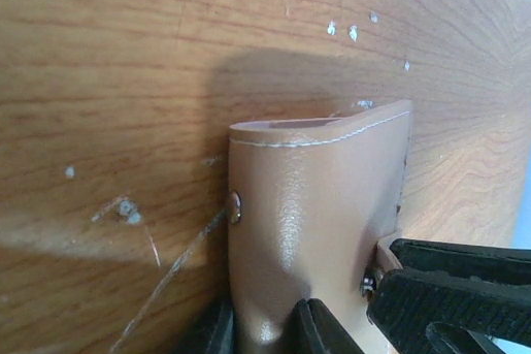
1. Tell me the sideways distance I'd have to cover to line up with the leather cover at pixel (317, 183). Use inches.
0.4 right
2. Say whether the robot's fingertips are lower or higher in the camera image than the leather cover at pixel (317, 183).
lower
